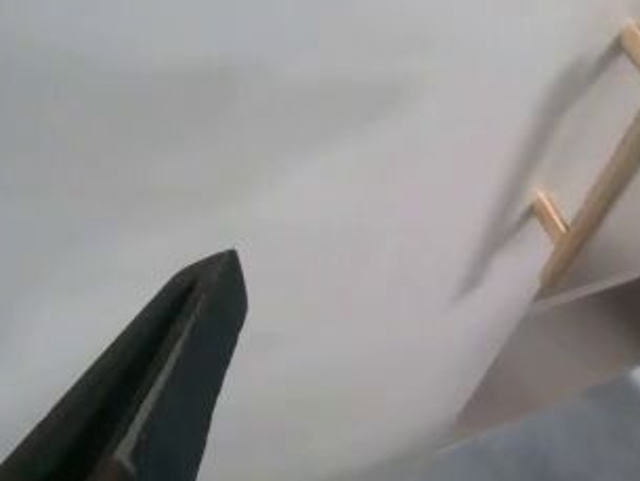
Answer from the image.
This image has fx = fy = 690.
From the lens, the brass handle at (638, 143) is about 230 millimetres away.
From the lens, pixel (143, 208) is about 188 millimetres away.
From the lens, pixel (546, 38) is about 199 millimetres away.
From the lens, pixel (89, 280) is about 204 millimetres away.
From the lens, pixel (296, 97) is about 177 millimetres away.
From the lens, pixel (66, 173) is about 166 millimetres away.
